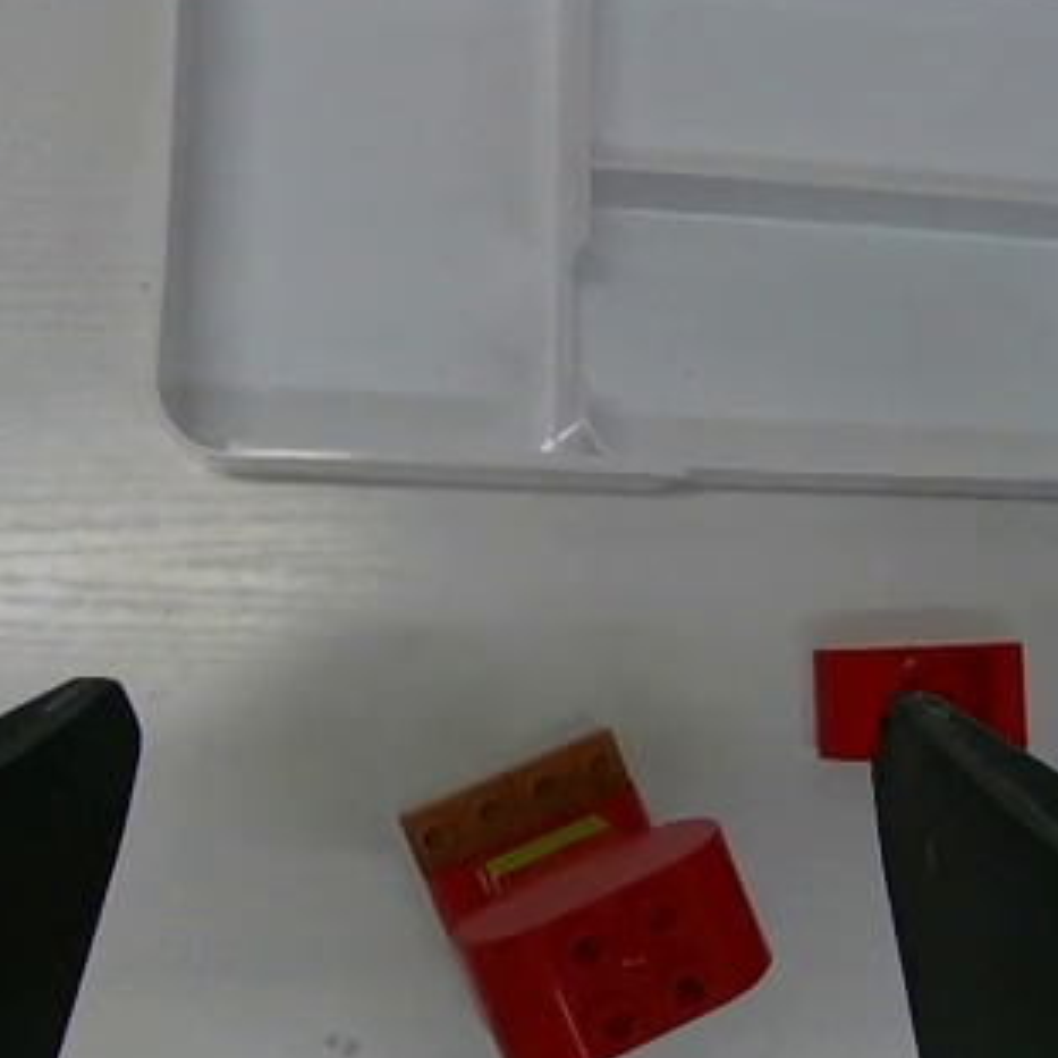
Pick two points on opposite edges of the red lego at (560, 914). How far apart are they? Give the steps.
Real span ≈ 6.1 cm
Edge pixels: (461, 956), (727, 844)
Span in the image = √((727 − 461)² + (956 − 844)²) = 289 px
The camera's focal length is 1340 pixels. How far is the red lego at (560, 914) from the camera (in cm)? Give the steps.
Distance from the camera = focal length × real span ÷ span in the image = 1340 × 6.1 ÷ 289 = 28.3 cm
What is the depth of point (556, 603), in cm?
37.8
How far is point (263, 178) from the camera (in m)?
0.368
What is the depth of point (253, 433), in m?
0.364
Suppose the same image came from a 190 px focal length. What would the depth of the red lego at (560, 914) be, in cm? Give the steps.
Distance from the camera = focal length × real span ÷ span in the image = 190 × 6.1 ÷ 289 = 4.0 cm
